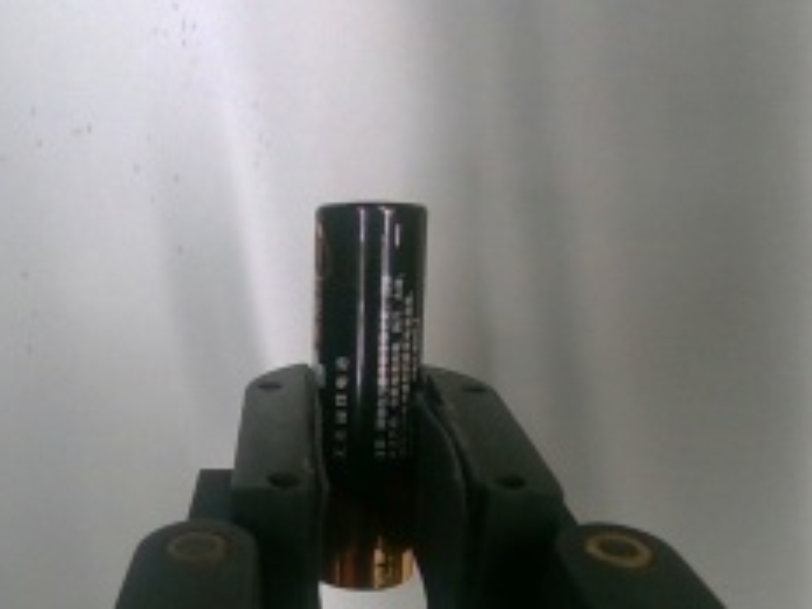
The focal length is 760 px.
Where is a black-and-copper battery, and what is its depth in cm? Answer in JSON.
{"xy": [369, 232], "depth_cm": 9.7}
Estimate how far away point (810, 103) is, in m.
0.146
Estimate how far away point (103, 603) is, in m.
0.171
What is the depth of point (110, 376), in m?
0.159
